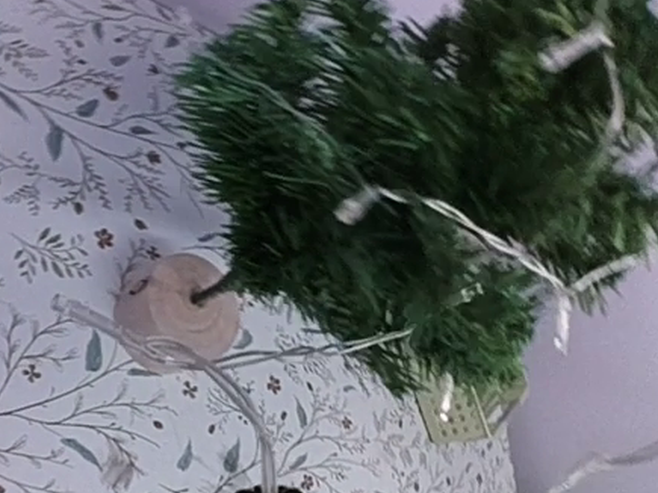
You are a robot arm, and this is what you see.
What depth does the camera see the point at x=118, y=378 at (inches)? Return JSON. Answer: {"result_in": 13.2}
Where along the depth axis is the point at x=88, y=195, counting from the camera (inches)? Return JSON. Answer: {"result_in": 14.7}
Can you tell me whether the point at x=504, y=11 or the point at x=636, y=380 is closer to the camera? Return JSON. Answer: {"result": "point at x=504, y=11"}
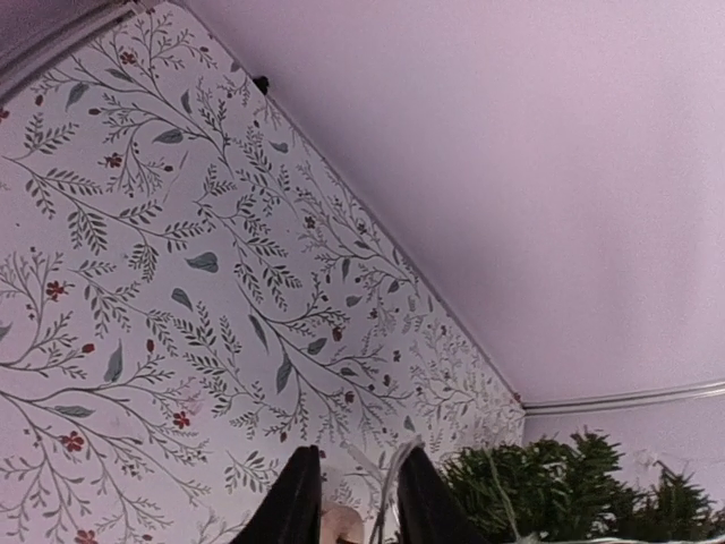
What depth does the camera see the point at x=402, y=326 at (inches)? Return JSON. Answer: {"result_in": 20.8}
Where along the depth axis is the point at x=300, y=469, counting from the camera (inches)? Return JSON. Answer: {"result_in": 3.1}
Can you tell me whether the point at x=373, y=473 or the point at x=279, y=447 is closer to the camera? Return JSON. Answer: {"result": "point at x=279, y=447"}
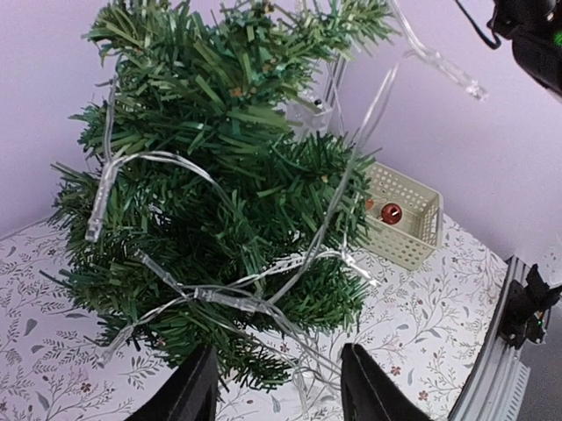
What depth does the camera see the point at x=292, y=310 at (inches)? Return JSON. Answer: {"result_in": 6.7}
Where along the depth axis is the point at x=270, y=293, counting from the camera (inches)? Return JSON. Answer: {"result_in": 6.2}
Can you tell me whether the point at x=273, y=253 or the point at x=351, y=100 is closer to the camera? Return JSON. Answer: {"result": "point at x=273, y=253"}
